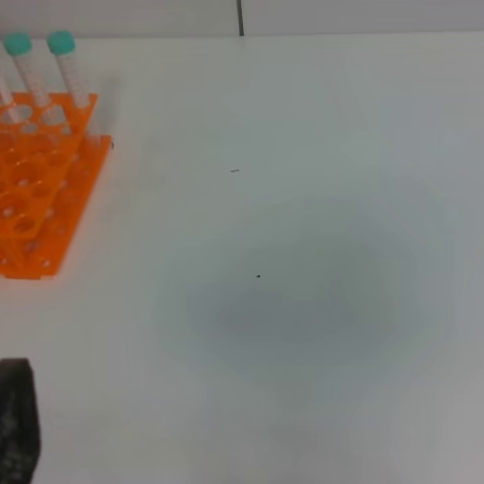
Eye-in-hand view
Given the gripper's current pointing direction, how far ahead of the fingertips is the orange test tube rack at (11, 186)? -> About 368 millimeters.
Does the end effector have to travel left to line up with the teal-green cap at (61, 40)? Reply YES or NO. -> YES
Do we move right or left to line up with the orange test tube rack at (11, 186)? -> Left, as far as I can tell.
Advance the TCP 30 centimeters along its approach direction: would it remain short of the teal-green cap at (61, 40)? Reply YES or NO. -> YES
